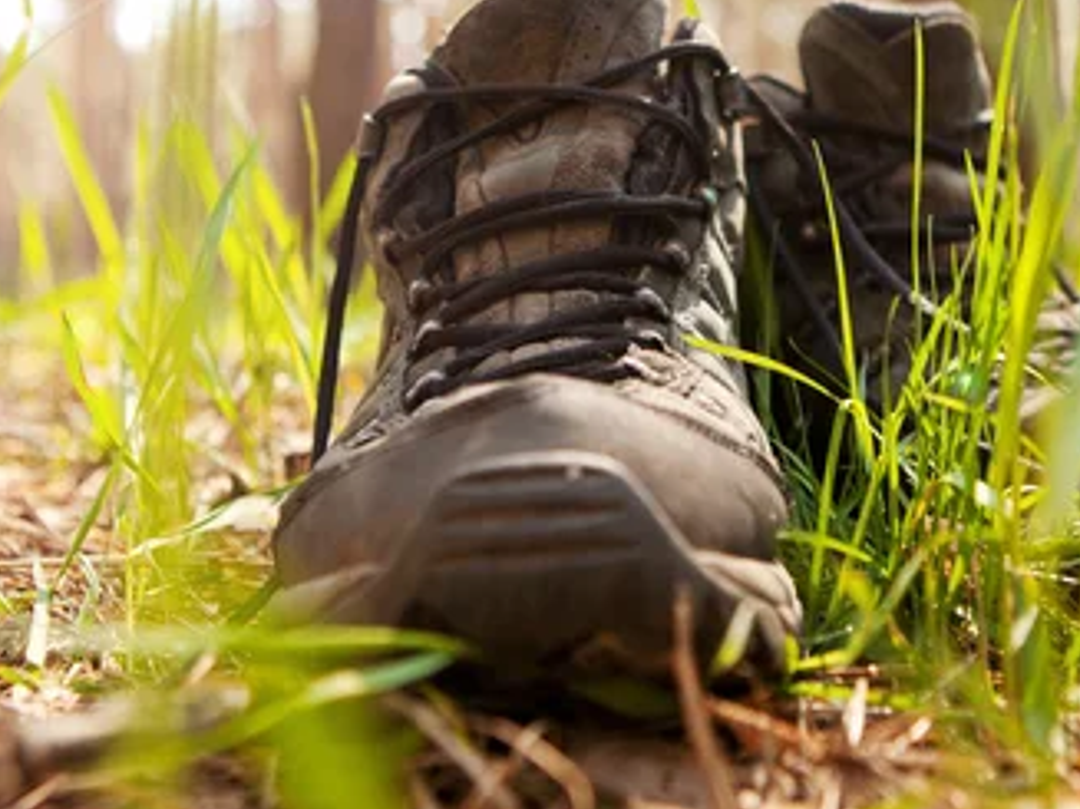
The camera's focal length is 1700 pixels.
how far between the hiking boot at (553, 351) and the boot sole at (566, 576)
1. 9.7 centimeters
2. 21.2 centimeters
1.

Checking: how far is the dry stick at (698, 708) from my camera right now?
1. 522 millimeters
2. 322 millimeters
2.

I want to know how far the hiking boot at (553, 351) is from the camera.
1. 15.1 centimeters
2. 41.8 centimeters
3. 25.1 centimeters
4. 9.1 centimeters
2.

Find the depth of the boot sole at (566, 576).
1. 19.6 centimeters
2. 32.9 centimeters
2.

